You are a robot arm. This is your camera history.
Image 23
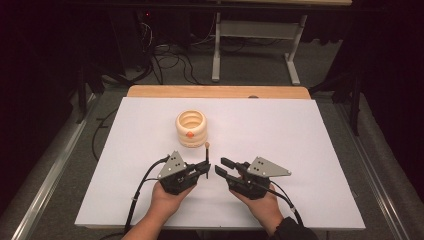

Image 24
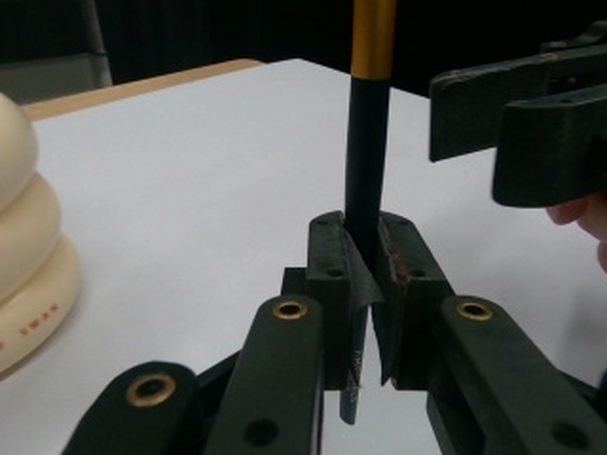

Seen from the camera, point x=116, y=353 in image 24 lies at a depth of 185 mm.
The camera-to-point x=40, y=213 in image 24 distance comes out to 168 mm.
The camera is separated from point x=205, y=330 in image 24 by 199 mm.
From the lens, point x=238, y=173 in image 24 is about 326 mm away.
